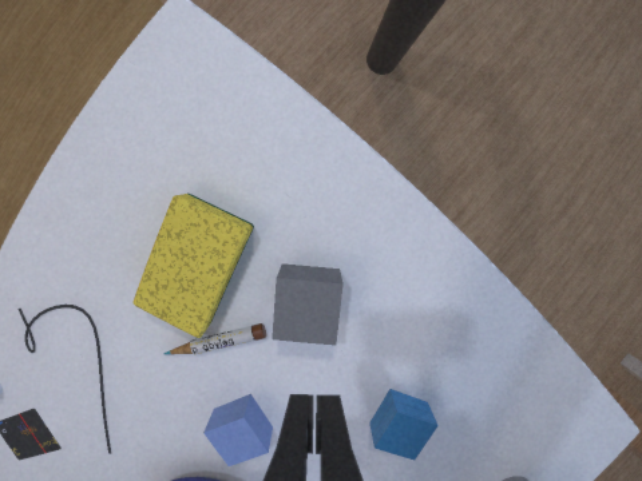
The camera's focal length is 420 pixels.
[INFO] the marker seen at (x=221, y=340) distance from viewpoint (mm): 322
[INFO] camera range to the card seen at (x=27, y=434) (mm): 354
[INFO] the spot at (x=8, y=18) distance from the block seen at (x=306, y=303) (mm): 434
